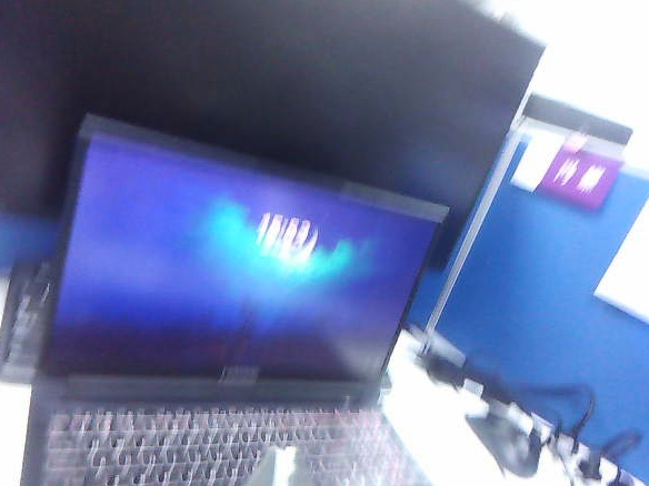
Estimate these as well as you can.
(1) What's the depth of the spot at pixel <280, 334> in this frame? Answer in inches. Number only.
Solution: 20.3
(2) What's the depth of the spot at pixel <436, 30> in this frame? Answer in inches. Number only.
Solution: 22.2
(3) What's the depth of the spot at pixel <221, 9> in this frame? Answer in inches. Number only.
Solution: 18.4
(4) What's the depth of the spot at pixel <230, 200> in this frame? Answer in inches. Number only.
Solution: 17.1
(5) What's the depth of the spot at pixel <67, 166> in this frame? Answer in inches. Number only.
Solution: 18.6
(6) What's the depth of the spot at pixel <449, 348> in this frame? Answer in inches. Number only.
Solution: 39.9
